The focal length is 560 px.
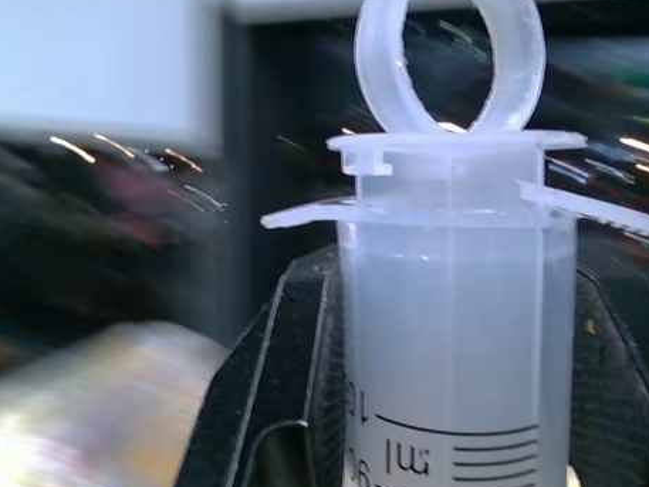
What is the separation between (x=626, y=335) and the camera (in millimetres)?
66

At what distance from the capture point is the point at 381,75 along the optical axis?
0.256 feet

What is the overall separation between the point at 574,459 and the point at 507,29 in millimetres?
61

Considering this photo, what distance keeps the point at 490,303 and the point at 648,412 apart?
0.022 metres

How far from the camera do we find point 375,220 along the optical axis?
0.254ft

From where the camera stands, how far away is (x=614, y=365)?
0.067 meters

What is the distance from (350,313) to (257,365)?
0.057ft

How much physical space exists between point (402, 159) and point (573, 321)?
3.3cm

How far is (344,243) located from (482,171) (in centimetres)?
2.2

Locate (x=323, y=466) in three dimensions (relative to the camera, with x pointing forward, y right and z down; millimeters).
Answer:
(69, 0, 27)

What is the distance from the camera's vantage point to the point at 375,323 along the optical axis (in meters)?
0.078

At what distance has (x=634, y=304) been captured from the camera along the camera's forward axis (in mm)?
70

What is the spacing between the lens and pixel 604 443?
0.223 ft

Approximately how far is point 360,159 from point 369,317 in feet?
0.072

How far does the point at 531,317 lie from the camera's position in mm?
74

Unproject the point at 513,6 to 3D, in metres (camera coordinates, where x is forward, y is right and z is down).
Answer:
(0.077, 0.027, -0.034)

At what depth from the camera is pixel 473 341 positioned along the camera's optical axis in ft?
0.240

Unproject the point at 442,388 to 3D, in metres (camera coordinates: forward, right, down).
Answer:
(0.074, 0.016, 0.019)
